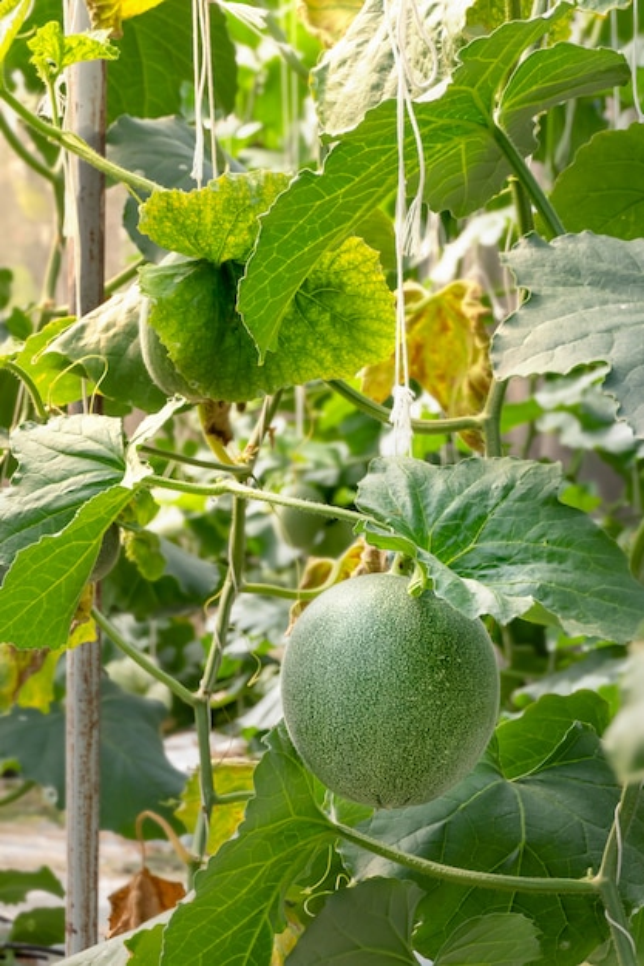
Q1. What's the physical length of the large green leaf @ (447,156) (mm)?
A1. Around 242 mm, longest side.

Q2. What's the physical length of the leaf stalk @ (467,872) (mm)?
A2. Around 147 mm, longest side.

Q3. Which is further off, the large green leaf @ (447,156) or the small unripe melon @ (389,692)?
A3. The large green leaf, it's more distant.

